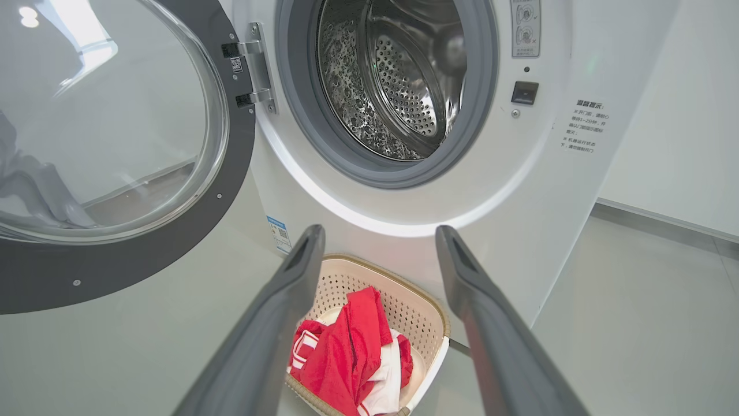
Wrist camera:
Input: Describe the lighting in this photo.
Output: Bright and fairly even
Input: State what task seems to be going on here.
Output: The gripper seems to be moving laundry between the basket and the washing machine.
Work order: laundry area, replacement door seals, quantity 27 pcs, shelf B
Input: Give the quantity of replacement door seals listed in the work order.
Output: 27 pcs
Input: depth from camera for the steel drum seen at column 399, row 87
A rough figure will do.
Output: Looks like 70 cm.
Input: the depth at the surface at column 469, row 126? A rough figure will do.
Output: It's about 31 cm away.
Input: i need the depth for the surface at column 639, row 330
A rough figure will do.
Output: Maybe 53 cm.
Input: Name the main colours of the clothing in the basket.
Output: Red and white
